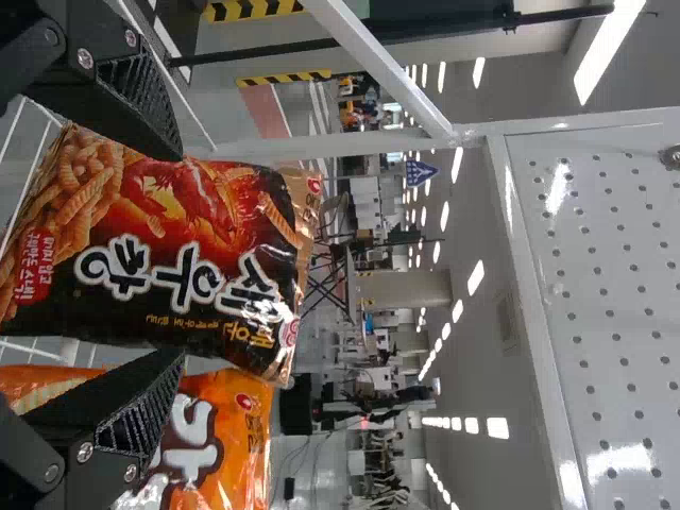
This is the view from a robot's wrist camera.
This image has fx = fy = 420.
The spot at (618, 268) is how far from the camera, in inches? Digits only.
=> 11.7
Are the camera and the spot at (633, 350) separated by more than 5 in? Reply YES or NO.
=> YES.
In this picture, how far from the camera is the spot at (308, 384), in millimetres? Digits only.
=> 3995
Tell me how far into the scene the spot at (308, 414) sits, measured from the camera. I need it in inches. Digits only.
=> 152.0
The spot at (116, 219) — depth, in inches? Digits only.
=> 11.2
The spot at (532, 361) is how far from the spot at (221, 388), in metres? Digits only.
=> 0.206
